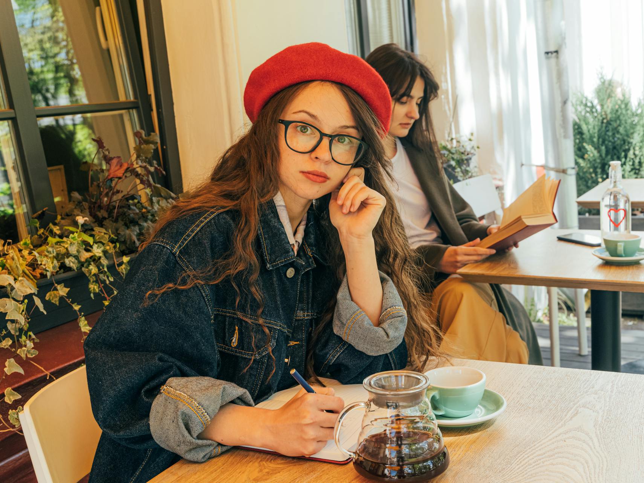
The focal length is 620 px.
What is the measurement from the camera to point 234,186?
135cm

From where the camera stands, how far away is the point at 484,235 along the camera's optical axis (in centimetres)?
285

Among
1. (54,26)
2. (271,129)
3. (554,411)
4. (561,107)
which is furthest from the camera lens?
(561,107)

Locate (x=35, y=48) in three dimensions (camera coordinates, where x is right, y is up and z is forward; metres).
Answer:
(-0.93, 0.63, 1.98)

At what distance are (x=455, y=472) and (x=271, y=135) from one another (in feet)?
2.59

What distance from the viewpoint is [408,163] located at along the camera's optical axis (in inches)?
112

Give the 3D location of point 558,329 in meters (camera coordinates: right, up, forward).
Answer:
(1.49, -0.56, 3.91)

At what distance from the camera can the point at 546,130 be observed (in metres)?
4.43

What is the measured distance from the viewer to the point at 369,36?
12.3 feet

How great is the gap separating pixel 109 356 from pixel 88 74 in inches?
57.9

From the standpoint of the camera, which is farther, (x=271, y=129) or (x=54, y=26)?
(x=54, y=26)

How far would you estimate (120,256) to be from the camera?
198 cm

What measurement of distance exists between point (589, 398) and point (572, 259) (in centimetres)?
120

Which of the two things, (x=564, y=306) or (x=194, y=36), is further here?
(x=564, y=306)

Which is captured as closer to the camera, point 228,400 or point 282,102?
point 228,400

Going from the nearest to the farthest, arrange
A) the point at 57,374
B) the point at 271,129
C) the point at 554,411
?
the point at 554,411
the point at 271,129
the point at 57,374

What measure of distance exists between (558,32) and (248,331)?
3.80 meters

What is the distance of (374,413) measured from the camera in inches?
33.2

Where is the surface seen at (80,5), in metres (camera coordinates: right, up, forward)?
(-0.84, 0.82, 2.12)

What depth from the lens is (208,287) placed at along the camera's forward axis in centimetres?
116

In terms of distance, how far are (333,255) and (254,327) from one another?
0.29 m

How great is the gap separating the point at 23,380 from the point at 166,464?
652 mm

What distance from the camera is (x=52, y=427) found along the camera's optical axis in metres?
1.12
